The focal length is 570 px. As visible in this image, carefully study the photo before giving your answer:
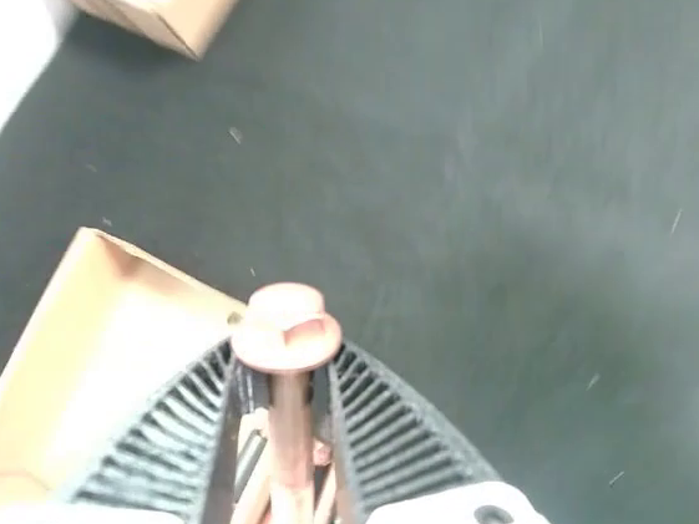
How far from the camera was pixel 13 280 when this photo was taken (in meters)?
0.42

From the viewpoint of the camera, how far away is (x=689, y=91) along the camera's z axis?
0.34 metres

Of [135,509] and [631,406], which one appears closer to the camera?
[135,509]

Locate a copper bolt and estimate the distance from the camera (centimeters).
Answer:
[285, 334], 11.4 centimeters

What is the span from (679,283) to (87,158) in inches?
15.91

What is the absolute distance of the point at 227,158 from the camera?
1.307 ft

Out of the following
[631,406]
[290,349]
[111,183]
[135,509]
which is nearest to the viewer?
[135,509]

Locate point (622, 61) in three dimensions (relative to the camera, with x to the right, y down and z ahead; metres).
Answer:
(0.166, -0.122, 0.353)

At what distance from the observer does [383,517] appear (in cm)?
7.7

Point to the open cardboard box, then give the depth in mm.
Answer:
(79, 372), 389 mm

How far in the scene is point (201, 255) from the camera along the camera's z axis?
1.273 ft

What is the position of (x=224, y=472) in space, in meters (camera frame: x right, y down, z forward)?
(-0.022, 0.037, 0.098)

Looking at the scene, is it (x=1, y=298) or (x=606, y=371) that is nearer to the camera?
(x=606, y=371)

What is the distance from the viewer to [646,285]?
1.059 ft

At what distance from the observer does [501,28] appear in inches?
14.74

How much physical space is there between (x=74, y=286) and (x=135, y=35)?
206mm

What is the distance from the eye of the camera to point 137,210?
0.41 metres

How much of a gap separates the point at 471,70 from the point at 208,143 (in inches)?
7.37

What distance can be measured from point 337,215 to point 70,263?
17.4 cm
